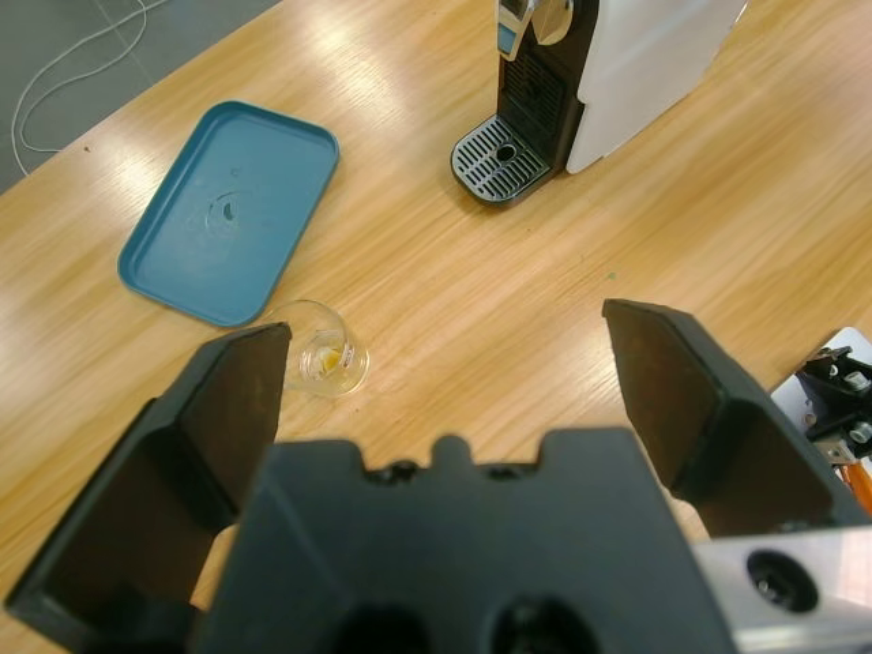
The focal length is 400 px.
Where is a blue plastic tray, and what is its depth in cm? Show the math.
Location: (210, 245)
Edges: (177, 308), (278, 115)
Size in the image = √((278 - 177)² + (308 - 115)²) = 218 px
Physical size ≈ 23.9 cm
Distance = focal length · physical size / size in the image = 400 · 23.9 / 218 = 43.9 cm
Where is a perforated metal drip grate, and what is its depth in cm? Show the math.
Location: (495, 164)
Edges: (467, 135), (522, 192)
Size in the image = √((522 - 467)² + (192 - 135)²) = 79 px
Physical size ≈ 8.3 cm
Distance = focal length · physical size / size in the image = 400 · 8.3 / 79 = 42.0 cm
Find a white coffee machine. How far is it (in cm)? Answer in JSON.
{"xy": [592, 68], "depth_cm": 28.2}
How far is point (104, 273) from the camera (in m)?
0.429
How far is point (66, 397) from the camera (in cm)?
40.3
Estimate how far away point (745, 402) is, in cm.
7.0
